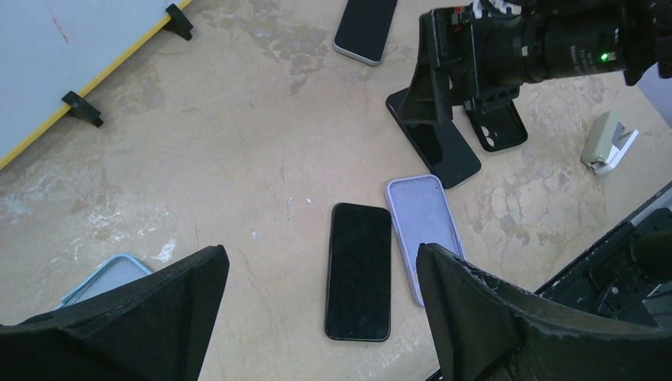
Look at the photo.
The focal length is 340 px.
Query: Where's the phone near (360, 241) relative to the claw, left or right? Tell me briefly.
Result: The phone near (360, 241) lies to the gripper's right.
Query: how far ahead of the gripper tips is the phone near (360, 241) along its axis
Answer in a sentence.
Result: The fingertips would draw level with the phone near (360, 241) after a forward move of 13.6 cm.
